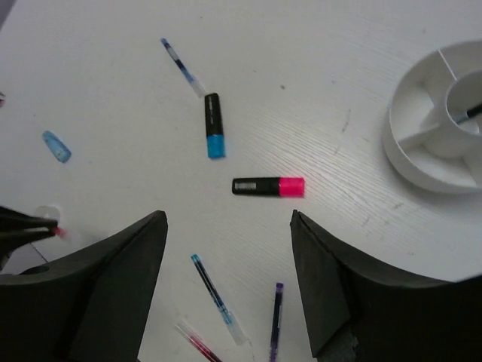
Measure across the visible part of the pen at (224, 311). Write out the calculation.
Physical size ≈ 14.5 cm
Endpoints: (193, 254), (242, 343)
Size in the image = √((242 − 193)² + (343 − 254)²) = 102 px
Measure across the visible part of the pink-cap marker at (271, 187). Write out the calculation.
Physical size ≈ 10.6 cm
Endpoints: (232, 187), (304, 187)
Size in the image = 304 − 232 = 72 px
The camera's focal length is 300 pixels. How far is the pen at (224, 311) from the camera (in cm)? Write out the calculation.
Depth = focal length × physical size / size in the image = 300 × 14.5 / 102 = 42.6 cm
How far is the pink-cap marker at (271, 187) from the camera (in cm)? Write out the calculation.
Depth = focal length × physical size / size in the image = 300 × 10.6 / 72 = 44.2 cm
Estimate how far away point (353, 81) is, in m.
0.416
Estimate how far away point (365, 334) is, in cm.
6.5
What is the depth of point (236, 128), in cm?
46.4
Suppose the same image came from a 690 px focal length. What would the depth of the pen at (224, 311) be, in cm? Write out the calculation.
Depth = focal length × physical size / size in the image = 690 × 14.5 / 102 = 98.1 cm
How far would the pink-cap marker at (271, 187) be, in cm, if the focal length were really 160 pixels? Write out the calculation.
Depth = focal length × physical size / size in the image = 160 × 10.6 / 72 = 23.6 cm
